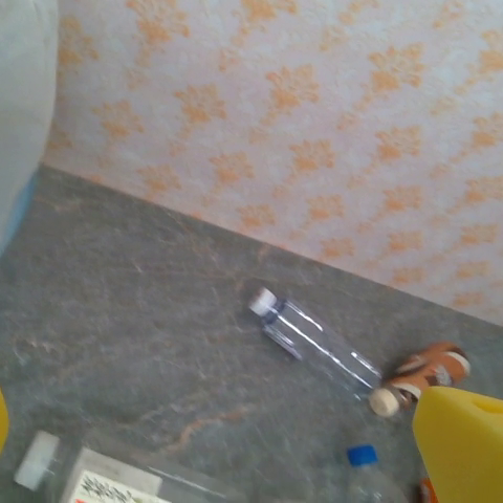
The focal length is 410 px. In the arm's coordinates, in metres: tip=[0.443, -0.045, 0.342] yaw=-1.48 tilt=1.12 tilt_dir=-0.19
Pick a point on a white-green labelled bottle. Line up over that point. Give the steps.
White-green labelled bottle: at (116, 485)
Going straight down, the gripper lands at: (26, 491)
Error right in the image ≈ 0.064 m
Error up in the image ≈ 0.005 m
Image right, in the arm's axes = (cos(yaw), sin(yaw)) = (cos(-1.48), sin(-1.48)) = (0.091, -0.996)
Image up, in the arm's axes = (-sin(yaw), cos(yaw)) = (0.996, 0.091)
Move = error right * image right + error up * image up = 0.064 * (0.091, -0.996) + 0.005 * (0.996, 0.091) = (0.011, -0.063) m
New position = tip + move = (0.443, -0.045) + (0.011, -0.063) = (0.454, -0.108) m
Length of the move = sqrt(0.011^2 + (-0.063)^2) = 0.064 m
Already lined up (within 0.02 m)? 0.064 >= 0.02, so no
